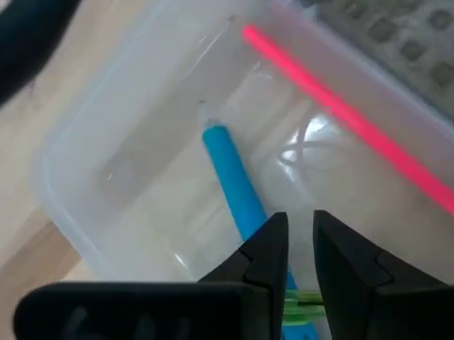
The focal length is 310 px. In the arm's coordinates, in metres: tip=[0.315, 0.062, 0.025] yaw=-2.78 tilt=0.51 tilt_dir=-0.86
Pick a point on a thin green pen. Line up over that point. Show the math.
Thin green pen: at (302, 301)
Going straight down, the gripper lands at: (309, 223)
Error right in the picture ~ -0.003 m
Error up in the picture ~ -0.033 m
Picture right, in the arm's axes = (cos(yaw), sin(yaw)) = (cos(-2.78), sin(-2.78)) = (-0.935, -0.354)
Picture up, in the arm's axes = (-sin(yaw), cos(yaw)) = (0.354, -0.935)
Move = error right * picture right + error up * picture up = -0.003 * (-0.935, -0.354) + (-0.033) * (0.354, -0.935) = (-0.009, 0.032) m
Target = tip + move = (0.315, 0.062) + (-0.009, 0.032) = (0.306, 0.094) m
Length of the move = sqrt((-0.009)**2 + 0.032**2) = 0.033 m
Lined up to begin with (within 0.02 m)? 0.033 >= 0.02, so no
